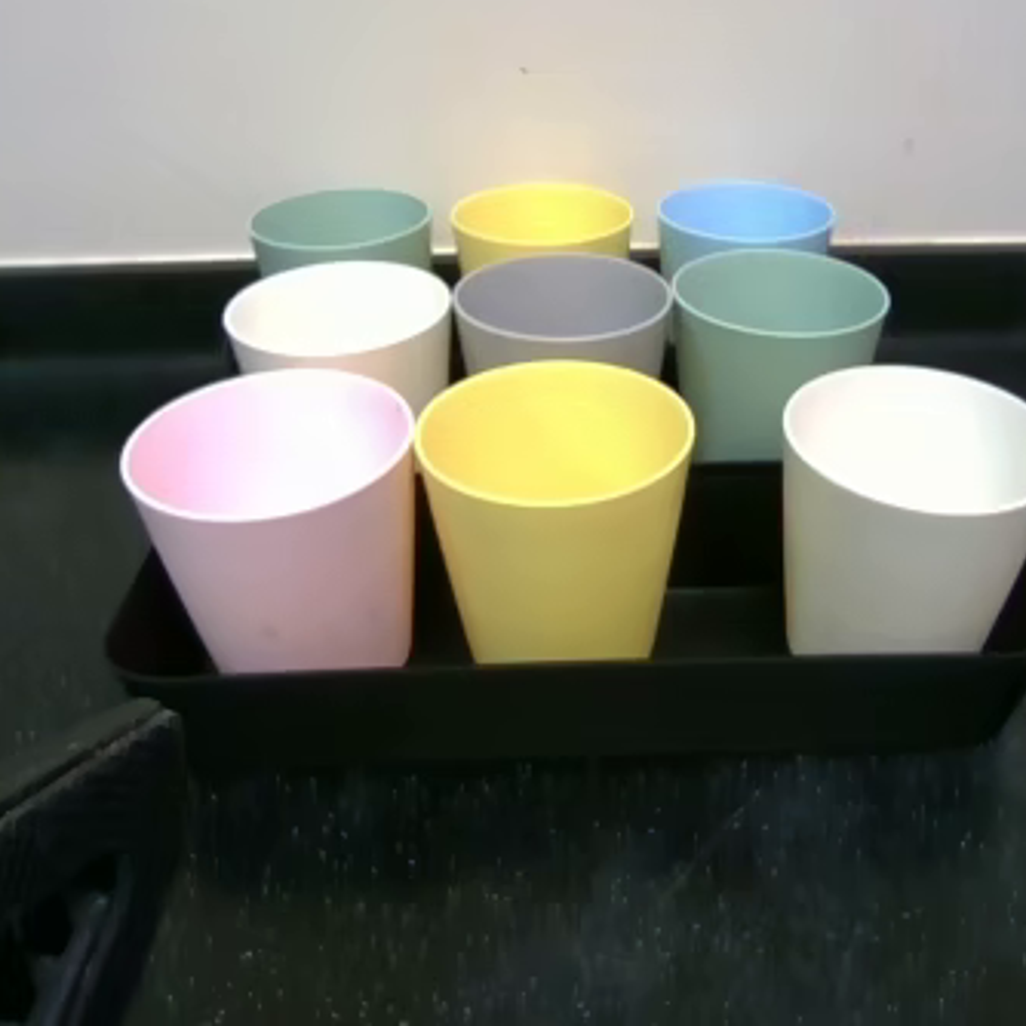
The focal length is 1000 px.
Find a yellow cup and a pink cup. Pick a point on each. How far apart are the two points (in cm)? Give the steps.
Yellow cup: pixel (554, 505), depth ~ 24.3 cm
Pink cup: pixel (271, 520), depth ~ 23.7 cm
Offset across the image ~ 6.7 cm
Depth offset = 24.3 - 23.7 = 0.6 cm
Total distance = sqrt(offset across the image**2 + depth offset**2) = sqrt(6.7**2 + 0.6**2) = 6.7 cm
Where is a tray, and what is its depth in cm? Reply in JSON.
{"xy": [566, 701], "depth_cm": 27.1}
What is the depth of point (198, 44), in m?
0.425
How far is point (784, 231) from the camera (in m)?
0.438
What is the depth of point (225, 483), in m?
0.288
